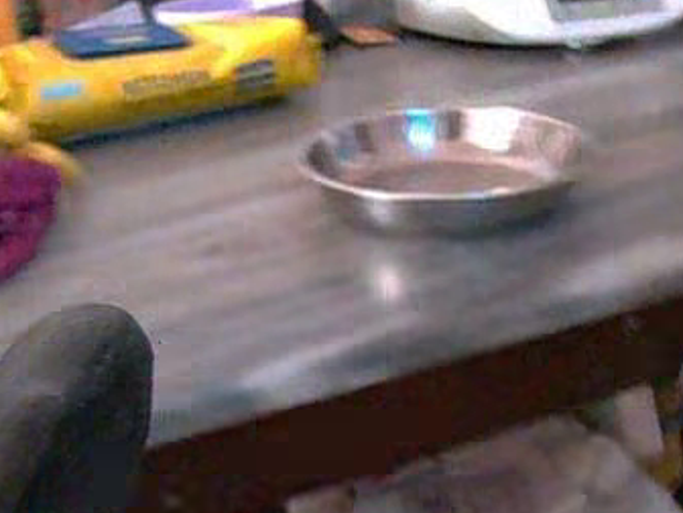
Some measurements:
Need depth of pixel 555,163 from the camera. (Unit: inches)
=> Approximately 17.1 inches.
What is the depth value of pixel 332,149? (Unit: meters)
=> Approximately 0.450 meters.
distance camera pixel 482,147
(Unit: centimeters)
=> Approximately 46.3 centimeters.
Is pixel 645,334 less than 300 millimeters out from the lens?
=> No.
